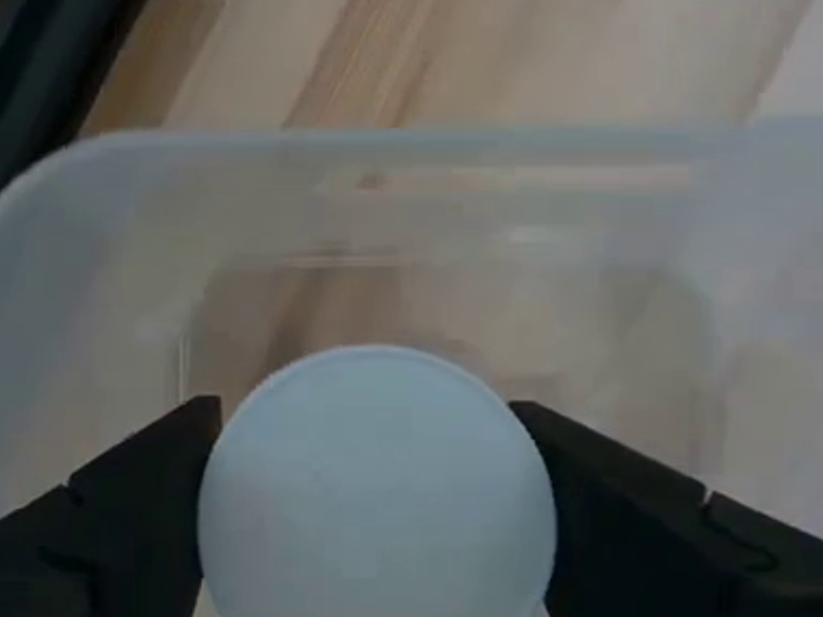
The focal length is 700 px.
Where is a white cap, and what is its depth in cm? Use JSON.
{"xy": [377, 527], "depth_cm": 8.4}
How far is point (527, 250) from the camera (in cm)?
15.4
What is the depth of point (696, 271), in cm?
15.3
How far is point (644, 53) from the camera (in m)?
0.15
